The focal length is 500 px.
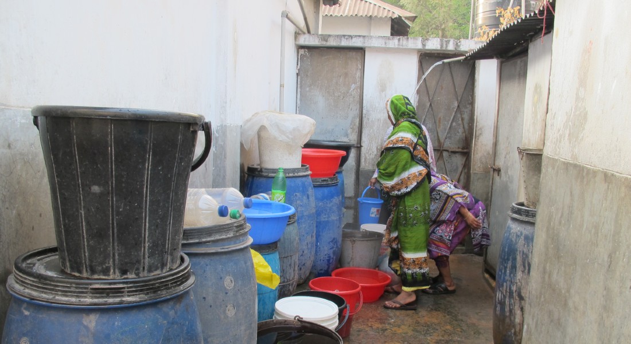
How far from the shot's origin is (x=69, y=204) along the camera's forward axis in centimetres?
150

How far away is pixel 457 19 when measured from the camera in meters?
23.9

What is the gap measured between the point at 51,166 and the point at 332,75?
602 cm

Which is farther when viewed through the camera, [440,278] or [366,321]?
[440,278]

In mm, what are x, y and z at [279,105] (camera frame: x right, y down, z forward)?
(-461, -838, 6277)

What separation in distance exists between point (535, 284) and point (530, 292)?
13cm

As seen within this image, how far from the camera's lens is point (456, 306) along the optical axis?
4805 millimetres

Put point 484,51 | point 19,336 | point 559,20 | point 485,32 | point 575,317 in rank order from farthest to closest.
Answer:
point 485,32 → point 484,51 → point 559,20 → point 575,317 → point 19,336

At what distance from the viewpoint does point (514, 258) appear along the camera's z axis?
327 cm

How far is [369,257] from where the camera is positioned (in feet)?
17.4

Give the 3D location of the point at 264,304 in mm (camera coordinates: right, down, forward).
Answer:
(-327, 855, 3197)

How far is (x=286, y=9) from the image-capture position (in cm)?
652

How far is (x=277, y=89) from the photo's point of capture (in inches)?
240

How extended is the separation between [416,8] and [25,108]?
977 inches

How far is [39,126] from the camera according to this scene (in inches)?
60.4

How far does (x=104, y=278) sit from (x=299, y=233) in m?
2.94

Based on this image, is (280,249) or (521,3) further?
(521,3)

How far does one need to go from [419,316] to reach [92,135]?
374cm

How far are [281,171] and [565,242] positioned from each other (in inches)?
97.2

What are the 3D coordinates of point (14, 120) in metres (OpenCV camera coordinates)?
(-1.05, -0.18, 1.74)

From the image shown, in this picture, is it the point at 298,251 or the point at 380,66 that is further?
the point at 380,66

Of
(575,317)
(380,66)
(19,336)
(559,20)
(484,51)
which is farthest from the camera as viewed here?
(380,66)

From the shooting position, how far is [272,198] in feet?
12.5
